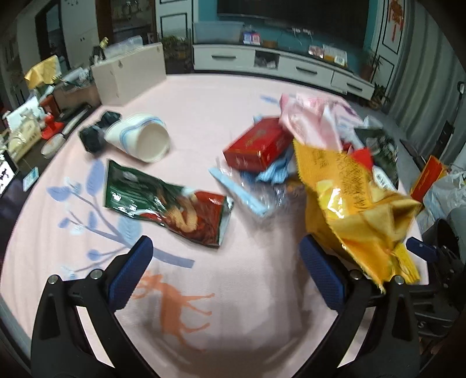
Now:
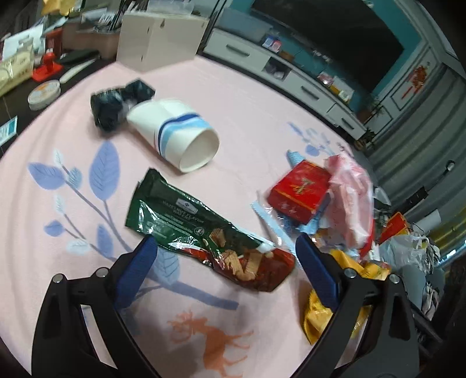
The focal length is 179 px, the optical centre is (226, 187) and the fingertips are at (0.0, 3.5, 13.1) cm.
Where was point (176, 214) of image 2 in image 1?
[132, 188]
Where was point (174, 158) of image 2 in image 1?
[135, 153]
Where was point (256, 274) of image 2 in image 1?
[197, 224]
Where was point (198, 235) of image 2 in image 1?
[151, 200]
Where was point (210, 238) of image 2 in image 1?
[157, 200]
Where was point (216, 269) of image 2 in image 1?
[167, 226]
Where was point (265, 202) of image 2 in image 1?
[226, 166]
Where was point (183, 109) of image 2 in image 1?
[140, 118]
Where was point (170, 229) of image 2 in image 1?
[131, 201]
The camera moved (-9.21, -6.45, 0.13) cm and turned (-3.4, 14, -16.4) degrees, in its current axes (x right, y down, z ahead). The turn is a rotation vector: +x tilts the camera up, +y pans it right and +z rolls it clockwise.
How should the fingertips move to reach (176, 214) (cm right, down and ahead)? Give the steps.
Match in image 1: (132, 188)
Lens distortion: too large to triangulate
Depth ~ 14.2 cm
Right of the camera = (x - centre x) * depth / focal length = (176 - 226) * 14.2 / 179 = -4.0 cm
Down from the camera = (y - centre y) * depth / focal length = (214 - 187) * 14.2 / 179 = 2.1 cm
From the fingertips = (right, down, depth) - fingertips = (-4.0, 2.1, 14.2) - (0.0, 3.5, 13.1) = (-4.0, -1.4, 1.1) cm
Between the fingers? maybe
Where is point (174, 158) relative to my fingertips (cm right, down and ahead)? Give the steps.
Match in image 1: (135, 153)
Lens distortion: too large to triangulate
Depth ~ 16.2 cm
Right of the camera = (x - centre x) * depth / focal length = (174 - 226) * 16.2 / 179 = -4.7 cm
Down from the camera = (y - centre y) * depth / focal length = (158 - 187) * 16.2 / 179 = -2.6 cm
From the fingertips = (right, down, depth) - fingertips = (-4.7, -2.6, 16.2) - (0.0, 3.5, 13.1) = (-4.7, -6.1, 3.1) cm
Between the fingers? no
